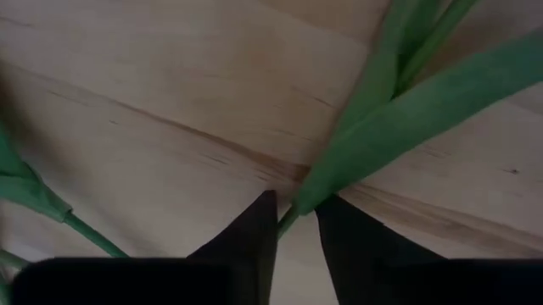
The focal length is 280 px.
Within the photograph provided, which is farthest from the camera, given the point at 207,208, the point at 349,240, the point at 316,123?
the point at 207,208

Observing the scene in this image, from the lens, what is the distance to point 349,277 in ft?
0.243

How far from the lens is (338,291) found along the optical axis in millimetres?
84

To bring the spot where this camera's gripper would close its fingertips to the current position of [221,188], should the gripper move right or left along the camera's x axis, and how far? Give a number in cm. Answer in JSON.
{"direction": "left", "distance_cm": 3.2}

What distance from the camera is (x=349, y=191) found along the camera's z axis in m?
0.107

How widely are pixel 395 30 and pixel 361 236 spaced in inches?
2.27

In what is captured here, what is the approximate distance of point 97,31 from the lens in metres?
0.089

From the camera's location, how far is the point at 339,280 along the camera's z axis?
8.2 centimetres

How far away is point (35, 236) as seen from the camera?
0.135m

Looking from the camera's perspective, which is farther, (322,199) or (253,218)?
(322,199)

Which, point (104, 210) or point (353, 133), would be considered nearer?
point (353, 133)

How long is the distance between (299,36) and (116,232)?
11.9 centimetres

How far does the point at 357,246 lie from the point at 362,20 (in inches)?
2.51

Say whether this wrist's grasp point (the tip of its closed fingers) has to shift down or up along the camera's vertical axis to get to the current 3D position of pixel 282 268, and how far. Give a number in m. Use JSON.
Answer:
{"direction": "down", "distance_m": 0.035}

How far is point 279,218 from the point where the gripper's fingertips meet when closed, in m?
0.013

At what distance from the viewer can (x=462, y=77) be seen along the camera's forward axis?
3.09 inches

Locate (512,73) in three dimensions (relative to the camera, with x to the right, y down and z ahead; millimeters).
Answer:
(69, -23, 78)

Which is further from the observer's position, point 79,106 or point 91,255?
point 91,255

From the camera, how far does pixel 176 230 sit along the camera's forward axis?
12.5 cm

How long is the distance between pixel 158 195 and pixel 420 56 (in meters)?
0.109

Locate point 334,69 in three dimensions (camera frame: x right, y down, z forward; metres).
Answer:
(0.019, -0.027, 0.088)

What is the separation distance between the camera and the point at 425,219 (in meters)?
0.109

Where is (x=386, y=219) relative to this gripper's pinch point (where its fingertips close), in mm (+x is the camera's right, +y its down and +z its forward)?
(35, 8, 2)

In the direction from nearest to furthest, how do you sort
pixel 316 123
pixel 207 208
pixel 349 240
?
pixel 349 240, pixel 316 123, pixel 207 208

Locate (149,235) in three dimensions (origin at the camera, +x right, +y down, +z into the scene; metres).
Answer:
(-0.058, 0.038, 0.128)

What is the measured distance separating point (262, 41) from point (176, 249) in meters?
0.102

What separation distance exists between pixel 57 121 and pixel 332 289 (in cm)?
13.9
